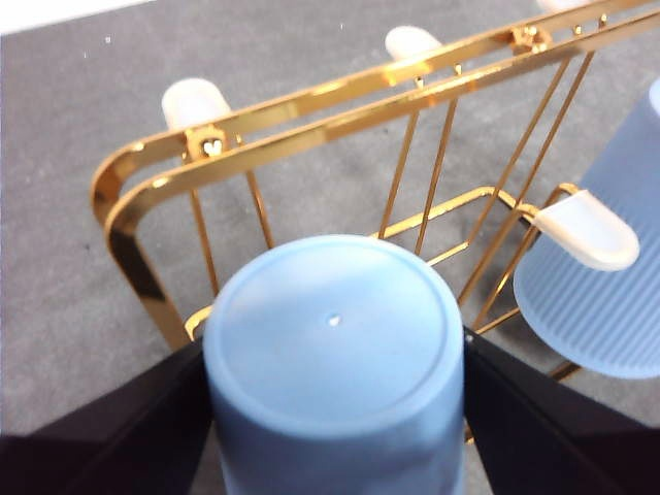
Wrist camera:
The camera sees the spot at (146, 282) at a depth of 4.5 in.
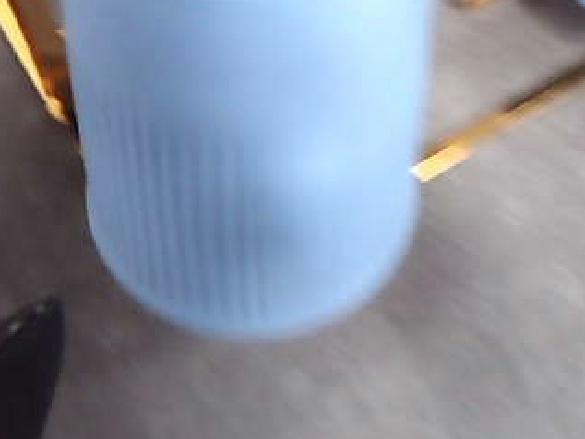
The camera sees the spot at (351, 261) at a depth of 7.2 in.
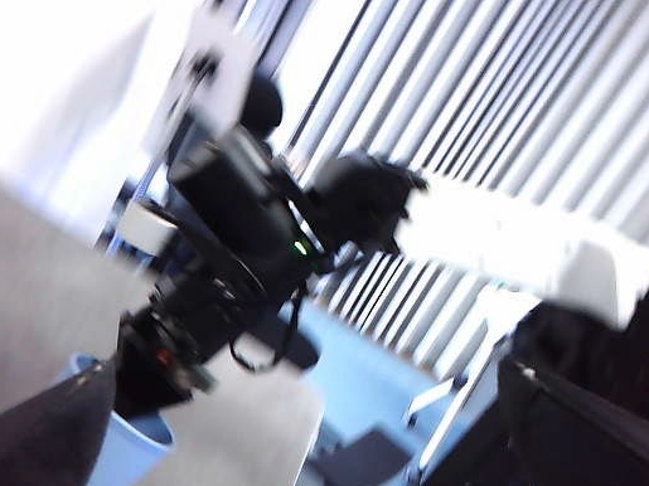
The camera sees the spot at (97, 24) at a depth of 45.2 in.
